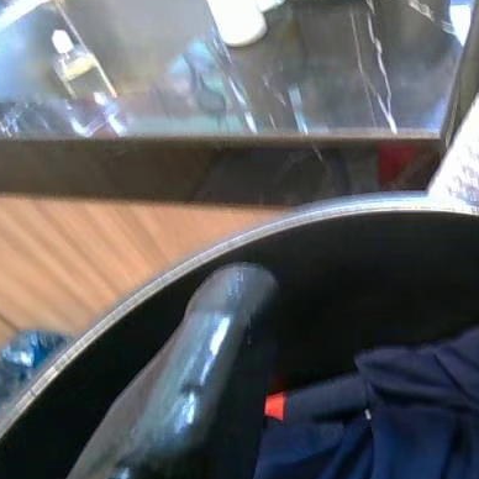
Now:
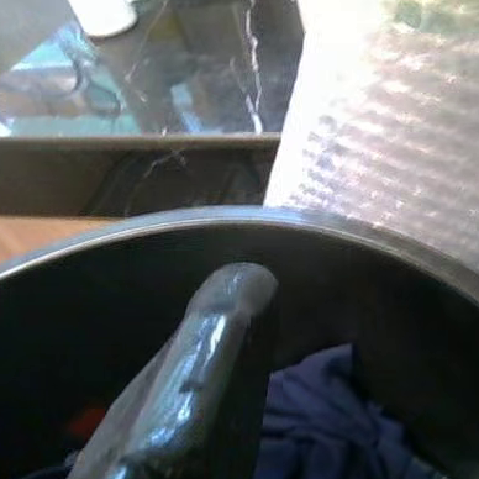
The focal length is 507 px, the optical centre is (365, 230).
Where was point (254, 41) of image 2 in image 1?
[379, 45]
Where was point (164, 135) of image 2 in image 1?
[305, 132]
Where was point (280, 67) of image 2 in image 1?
[406, 69]
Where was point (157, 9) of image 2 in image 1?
[283, 18]
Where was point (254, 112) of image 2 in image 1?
[387, 112]
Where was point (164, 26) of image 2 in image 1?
[293, 33]
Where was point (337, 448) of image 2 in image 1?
out of view
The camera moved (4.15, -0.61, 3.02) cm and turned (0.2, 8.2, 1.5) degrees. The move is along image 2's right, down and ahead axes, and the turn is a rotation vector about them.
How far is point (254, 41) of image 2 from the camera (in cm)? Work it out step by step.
Match in image 1: (379, 45)
Lens distortion: small
Without the rotation = (379, 45) rotated by (-0.2, -8.2, -1.5) degrees = (301, 46)
Disparity in x = 301 - 254 = 47 px
Pixels from centre = 301 - 365 = -64 px
Depth = (focal length × move right - pixels from centre × move ahead) / disparity = (507 × 4.15 - (-64) × 3.02) / 47 = (2104.05 - (-193.28)) / 47 = 2297.33 / 47 = 48.9 cm
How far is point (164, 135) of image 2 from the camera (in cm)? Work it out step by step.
Match in image 1: (305, 132)
Lens distortion: small
Without the rotation = (305, 132) rotated by (-0.2, -8.2, -1.5) degrees = (227, 134)
Disparity in x = 227 - 164 = 63 px
Pixels from centre = 227 - 365 = -138 px
Depth = (focal length × move right - pixels from centre × move ahead) / disparity = (507 × 4.15 - (-138) × 3.02) / 63 = (2104.05 - (-416.76)) / 63 = 2520.81 / 63 = 40.0 cm
